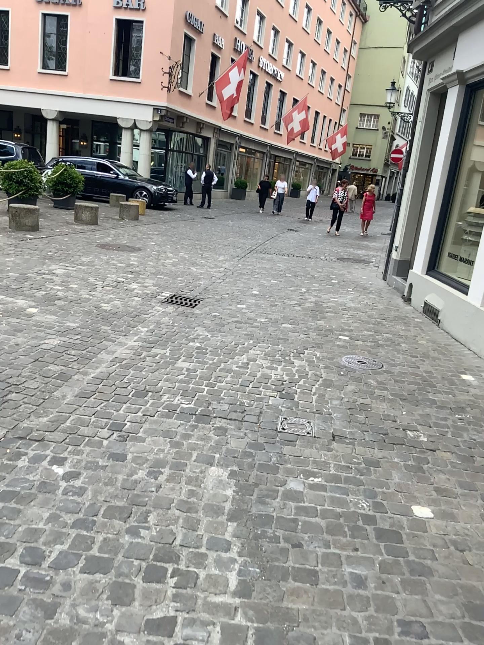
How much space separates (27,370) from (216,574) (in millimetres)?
2114

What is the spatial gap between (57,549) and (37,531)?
0.13 meters

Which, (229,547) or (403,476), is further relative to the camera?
(403,476)

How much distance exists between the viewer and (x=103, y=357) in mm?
3861

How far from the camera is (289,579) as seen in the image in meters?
1.86

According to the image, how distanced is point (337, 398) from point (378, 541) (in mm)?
1504

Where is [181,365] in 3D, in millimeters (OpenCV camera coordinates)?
(-433, 363, 3893)

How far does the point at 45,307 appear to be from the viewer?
16.1ft

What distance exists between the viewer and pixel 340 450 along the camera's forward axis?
2.83m

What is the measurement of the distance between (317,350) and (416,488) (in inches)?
84.2

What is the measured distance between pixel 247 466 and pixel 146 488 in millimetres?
523

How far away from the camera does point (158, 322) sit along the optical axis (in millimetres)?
4930

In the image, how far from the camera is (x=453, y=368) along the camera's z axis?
4496mm

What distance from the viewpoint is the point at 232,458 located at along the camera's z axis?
8.68 ft

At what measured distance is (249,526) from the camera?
83.7 inches

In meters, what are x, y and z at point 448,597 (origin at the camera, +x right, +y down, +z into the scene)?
(0.72, 0.97, 1.85)

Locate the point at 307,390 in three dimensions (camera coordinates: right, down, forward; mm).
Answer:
(454, 513, 3656)

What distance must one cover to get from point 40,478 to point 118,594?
778 mm

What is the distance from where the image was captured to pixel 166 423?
2951 mm
